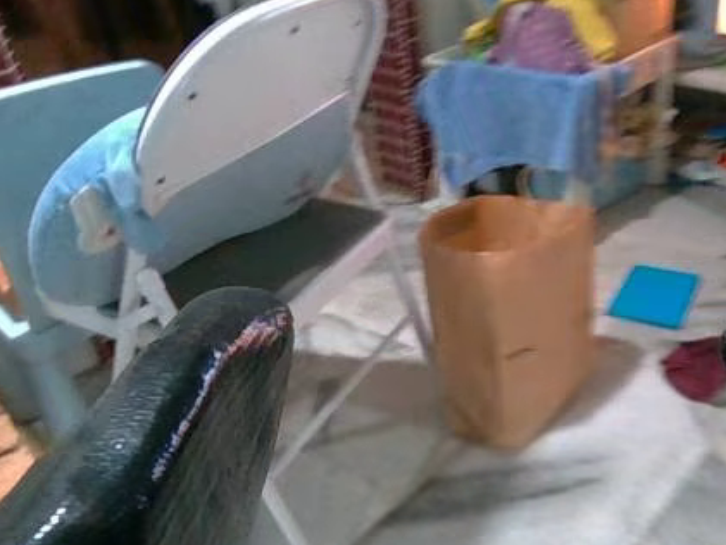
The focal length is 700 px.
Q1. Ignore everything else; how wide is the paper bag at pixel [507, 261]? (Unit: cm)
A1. 26.6 cm

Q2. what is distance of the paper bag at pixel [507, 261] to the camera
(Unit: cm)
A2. 100.2 cm

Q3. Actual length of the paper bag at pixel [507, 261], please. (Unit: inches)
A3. 16.6 in

